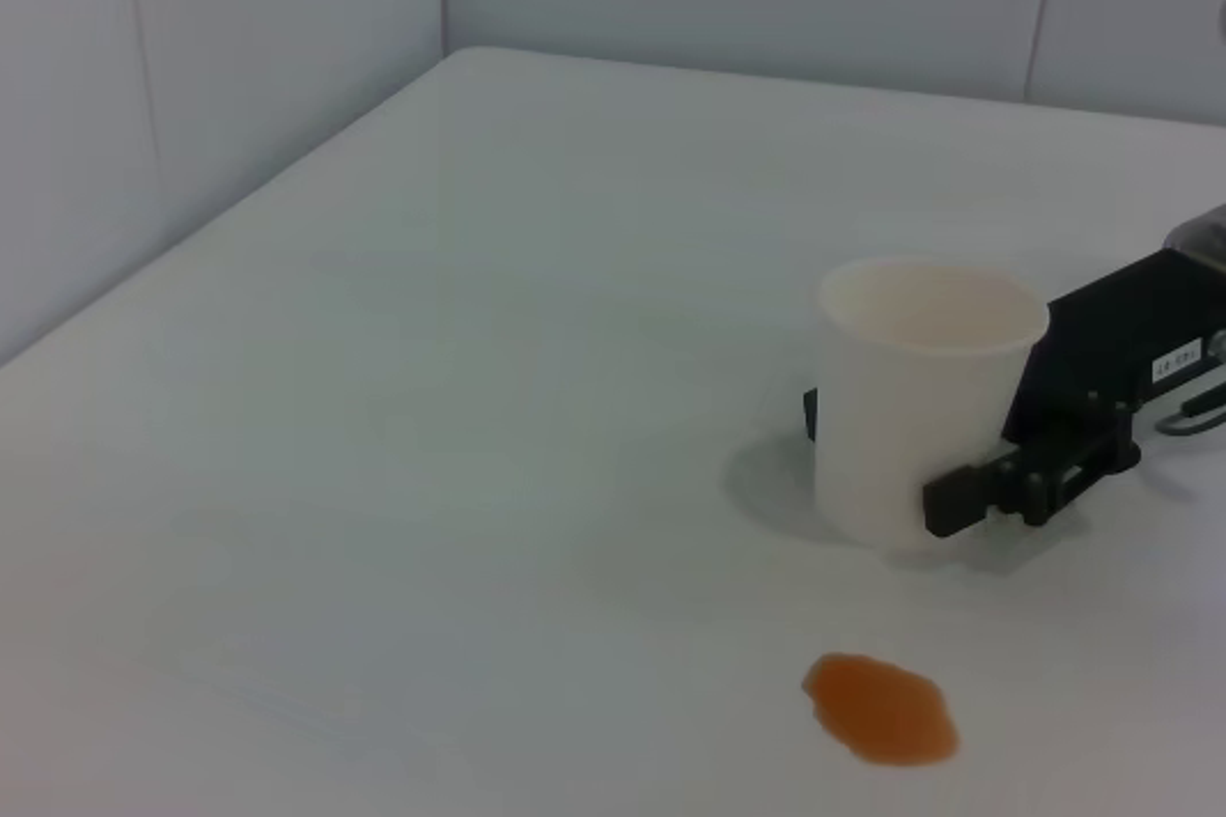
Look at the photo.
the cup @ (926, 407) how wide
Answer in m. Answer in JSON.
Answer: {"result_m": 0.058}
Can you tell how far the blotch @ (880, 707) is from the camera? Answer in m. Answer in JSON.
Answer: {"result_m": 0.400}
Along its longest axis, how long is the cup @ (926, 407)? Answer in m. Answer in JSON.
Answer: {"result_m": 0.094}
